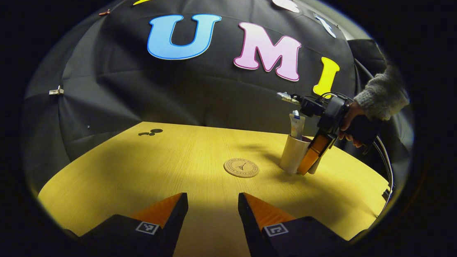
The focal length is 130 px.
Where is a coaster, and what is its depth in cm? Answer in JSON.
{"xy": [241, 167], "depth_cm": 31.8}
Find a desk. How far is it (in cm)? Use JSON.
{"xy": [166, 166], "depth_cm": 28.9}
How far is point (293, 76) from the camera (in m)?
0.539
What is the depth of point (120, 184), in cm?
19.2
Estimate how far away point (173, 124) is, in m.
0.662
